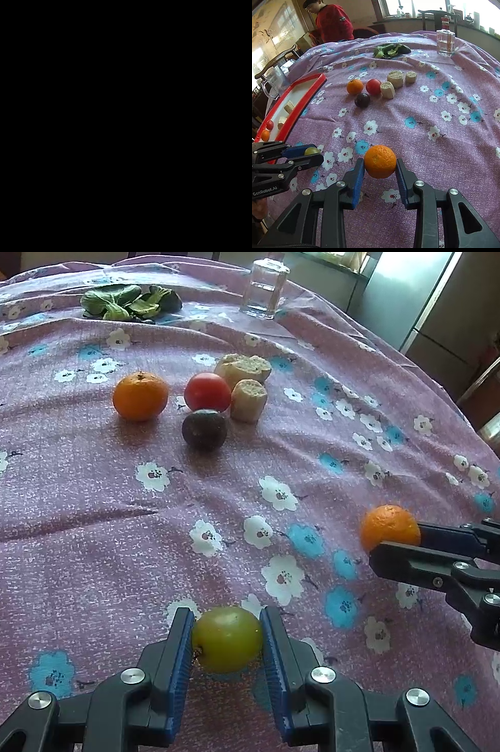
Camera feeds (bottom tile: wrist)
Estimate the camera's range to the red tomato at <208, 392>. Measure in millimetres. about 203 mm
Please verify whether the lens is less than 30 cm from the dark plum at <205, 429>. yes
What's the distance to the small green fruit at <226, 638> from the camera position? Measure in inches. about 4.0 in
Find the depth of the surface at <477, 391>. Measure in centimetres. about 80.8 cm
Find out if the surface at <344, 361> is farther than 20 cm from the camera yes
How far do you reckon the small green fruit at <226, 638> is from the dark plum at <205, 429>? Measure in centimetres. about 12.4 cm
